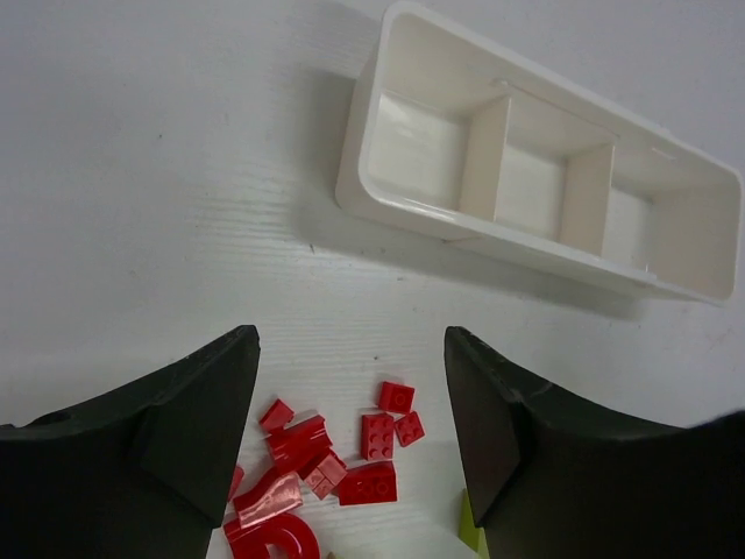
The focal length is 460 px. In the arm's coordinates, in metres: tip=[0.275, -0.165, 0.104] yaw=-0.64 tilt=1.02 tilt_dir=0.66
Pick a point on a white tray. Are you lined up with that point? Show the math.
White tray: at (480, 151)
Spot straight below the gripper: (288, 330)
Gap right in the picture ≈ 0.110 m
Gap up in the picture ≈ 0.104 m
Picture right, in the arm's axes = (cos(yaw), sin(yaw)) = (cos(-0.64), sin(-0.64)) = (0.802, -0.597)
Picture up, in the arm's axes = (-sin(yaw), cos(yaw)) = (0.597, 0.802)
Move = gap right × picture right + gap up × picture up = 0.110 × (0.802, -0.597) + 0.104 × (0.597, 0.802) = (0.150, 0.018) m
New position = tip + move = (0.275, -0.165) + (0.150, 0.018) = (0.425, -0.147) m
Distance to move = √(0.150² + 0.018²) = 0.151 m
Lined up (within 0.02 m)? 0.151 ≥ 0.02, so no
